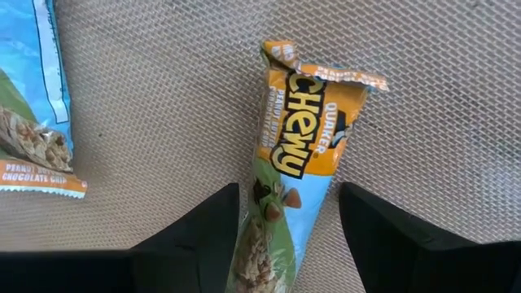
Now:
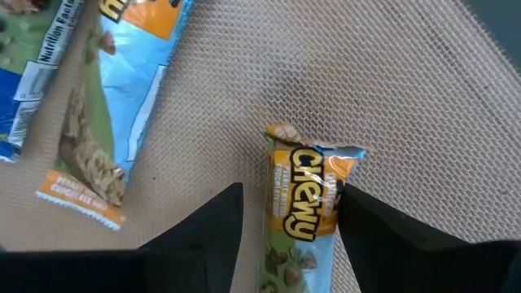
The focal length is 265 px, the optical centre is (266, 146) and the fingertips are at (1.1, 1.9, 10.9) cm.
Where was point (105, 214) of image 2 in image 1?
[66, 186]
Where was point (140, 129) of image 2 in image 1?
[57, 84]
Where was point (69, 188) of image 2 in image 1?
[21, 172]
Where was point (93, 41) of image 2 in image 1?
out of view
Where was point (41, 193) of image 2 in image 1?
out of view
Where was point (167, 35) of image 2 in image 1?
out of view
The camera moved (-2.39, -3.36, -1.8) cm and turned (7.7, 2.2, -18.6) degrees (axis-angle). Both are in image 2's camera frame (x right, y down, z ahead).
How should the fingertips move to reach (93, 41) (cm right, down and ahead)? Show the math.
Match in image 1: out of view, so can't triangulate
Depth ≈ 9.5 cm
Right of the camera = (x − centre x) × depth ÷ focal length = (93 − 266) × 9.5 ÷ 265 = -6.2 cm
Down from the camera = (y − centre y) × depth ÷ focal length = (41 − 146) × 9.5 ÷ 265 = -3.8 cm
From the fingertips = (right, down, depth) − fingertips = (-6.2, -3.8, 9.5) − (1.1, 1.9, 10.9) = (-7.3, -5.7, -1.4) cm
Between the fingers? no
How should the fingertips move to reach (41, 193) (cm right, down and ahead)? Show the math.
Match in image 1: out of view, so can't triangulate
Depth ≈ 12.1 cm
Right of the camera = (x − centre x) × depth ÷ focal length = (41 − 266) × 12.1 ÷ 265 = -10.3 cm
Down from the camera = (y − centre y) × depth ÷ focal length = (193 − 146) × 12.1 ÷ 265 = 2.1 cm
From the fingertips = (right, down, depth) − fingertips = (-10.3, 2.1, 12.1) − (1.1, 1.9, 10.9) = (-11.4, 0.2, 1.2) cm
Between the fingers? no
